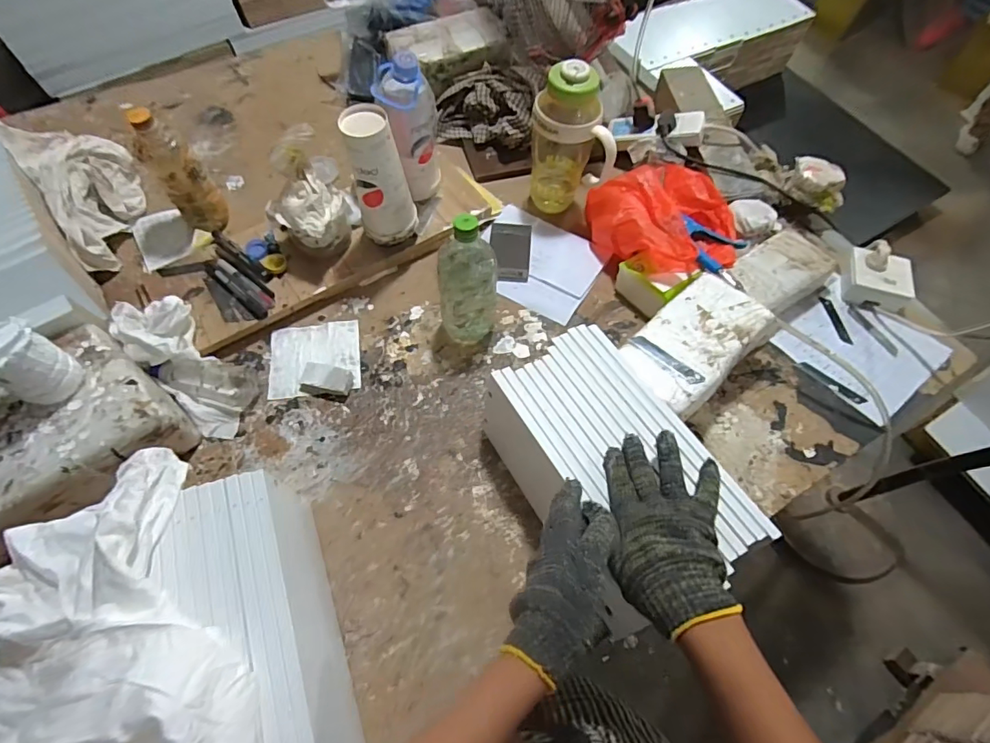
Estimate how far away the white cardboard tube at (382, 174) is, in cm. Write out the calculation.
Opposite edges: (358, 104), (396, 244)
Physical size ≈ 20.6 cm
Apparent size = √((396 - 358)² + (244 - 104)²) = 145 px
Focal length ≈ 500 px
Distance = focal length × physical size / apparent size = 500 × 20.6 / 145 = 71.0 cm
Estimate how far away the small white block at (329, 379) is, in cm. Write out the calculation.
Opposite edges: (300, 377), (353, 384)
Physical size ≈ 7.5 cm
Apparent size = √((353 - 300)² + (384 - 377)²) = 53 px
Distance = focal length × physical size / apparent size = 500 × 7.5 / 53 = 70.8 cm
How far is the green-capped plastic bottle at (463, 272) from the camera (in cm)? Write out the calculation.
Opposite edges: (462, 214), (473, 345)
Physical size ≈ 17.8 cm
Apparent size = √((473 - 462)² + (345 - 214)²) = 131 px
Distance = focal length × physical size / apparent size = 500 × 17.8 / 131 = 67.9 cm
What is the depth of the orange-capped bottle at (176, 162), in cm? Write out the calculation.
Opposite edges: (126, 109), (223, 231)
Physical size ≈ 23.3 cm
Apparent size = √((223 - 126)² + (231 - 109)²) = 156 px
Distance = focal length × physical size / apparent size = 500 × 23.3 / 156 = 74.7 cm
